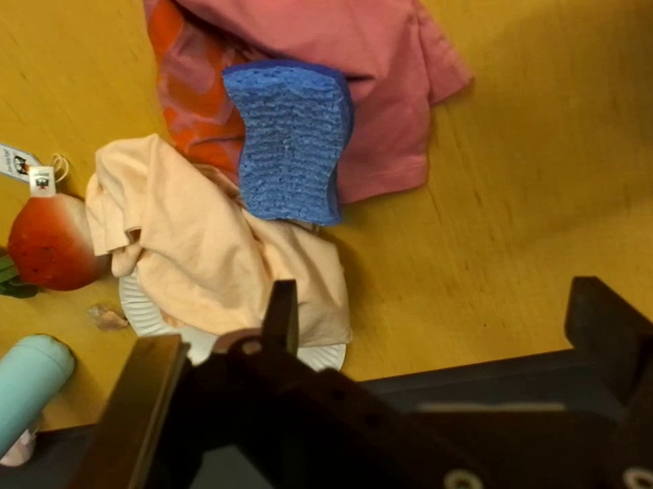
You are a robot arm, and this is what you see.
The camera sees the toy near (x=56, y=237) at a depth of 41.1 cm.
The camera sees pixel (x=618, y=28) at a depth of 27.9 cm.
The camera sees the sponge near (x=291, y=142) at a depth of 29.1 cm.
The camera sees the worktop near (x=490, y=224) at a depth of 36.6 cm.
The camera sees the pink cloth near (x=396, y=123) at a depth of 31.9 cm.
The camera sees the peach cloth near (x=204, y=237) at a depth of 35.3 cm.
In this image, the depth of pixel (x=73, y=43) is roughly 37.3 cm.
